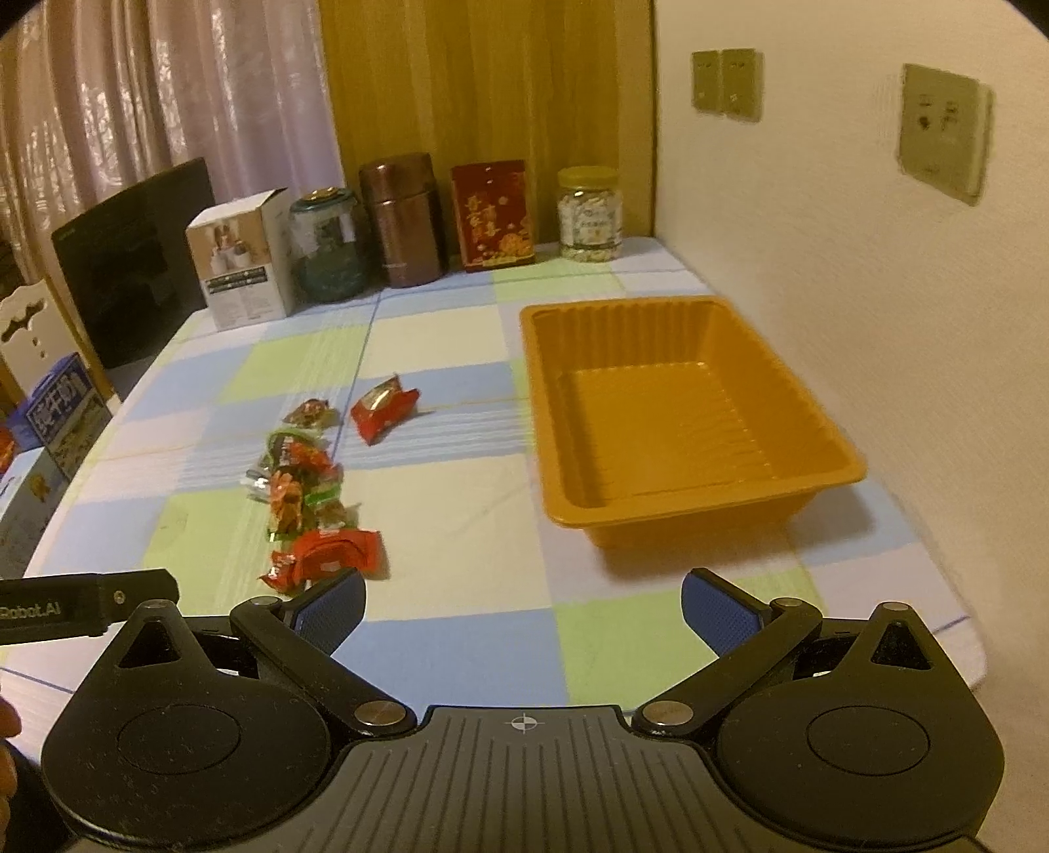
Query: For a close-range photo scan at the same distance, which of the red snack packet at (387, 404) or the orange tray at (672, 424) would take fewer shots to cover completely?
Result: the red snack packet
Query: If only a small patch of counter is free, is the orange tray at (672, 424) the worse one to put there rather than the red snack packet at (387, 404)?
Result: yes
